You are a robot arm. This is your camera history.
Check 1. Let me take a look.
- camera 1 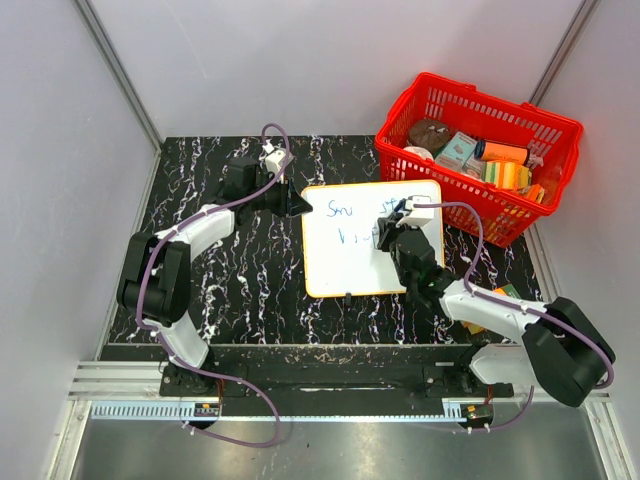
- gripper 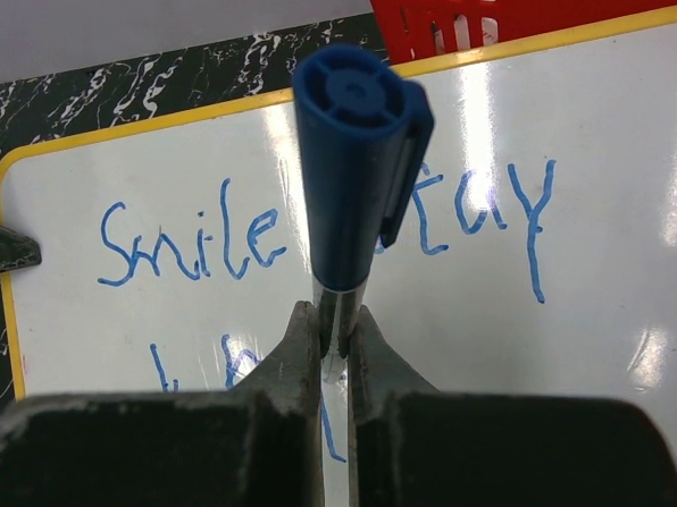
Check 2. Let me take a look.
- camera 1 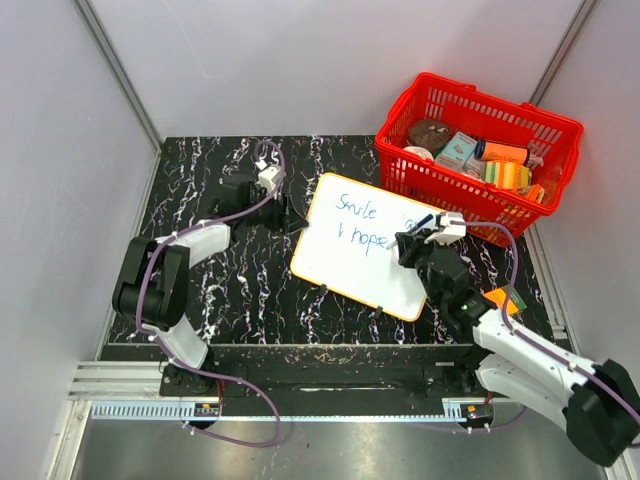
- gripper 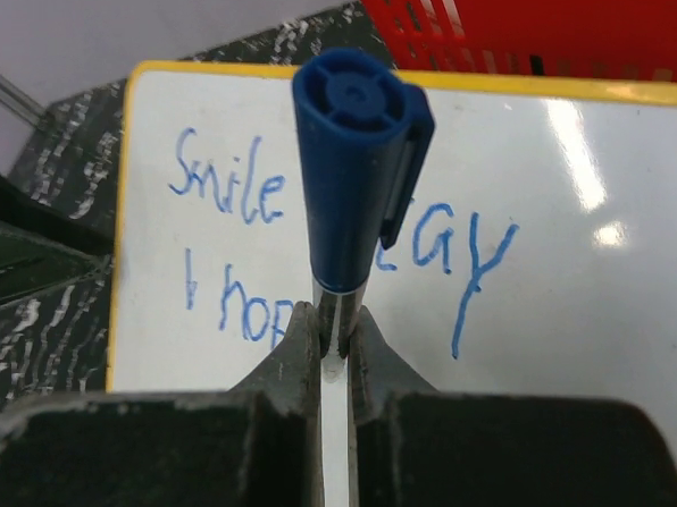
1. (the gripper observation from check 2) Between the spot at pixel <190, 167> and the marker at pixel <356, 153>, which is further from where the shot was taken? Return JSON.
{"result": "spot at pixel <190, 167>"}
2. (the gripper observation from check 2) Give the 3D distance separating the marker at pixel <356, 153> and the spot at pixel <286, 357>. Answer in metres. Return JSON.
{"result_m": 0.06}
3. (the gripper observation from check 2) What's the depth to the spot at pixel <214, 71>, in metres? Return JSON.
{"result_m": 0.26}
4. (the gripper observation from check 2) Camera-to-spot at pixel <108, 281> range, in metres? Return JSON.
{"result_m": 0.48}
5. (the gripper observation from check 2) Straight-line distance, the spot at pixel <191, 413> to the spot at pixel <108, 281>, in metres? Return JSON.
{"result_m": 0.51}
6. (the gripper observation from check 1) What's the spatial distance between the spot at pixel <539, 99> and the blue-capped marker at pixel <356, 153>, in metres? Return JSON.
{"result_m": 0.15}
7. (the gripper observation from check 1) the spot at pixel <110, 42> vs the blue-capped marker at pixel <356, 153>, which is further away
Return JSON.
{"result": "spot at pixel <110, 42>"}
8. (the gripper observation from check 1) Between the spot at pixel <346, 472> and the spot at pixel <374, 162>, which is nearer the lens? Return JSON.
{"result": "spot at pixel <374, 162>"}
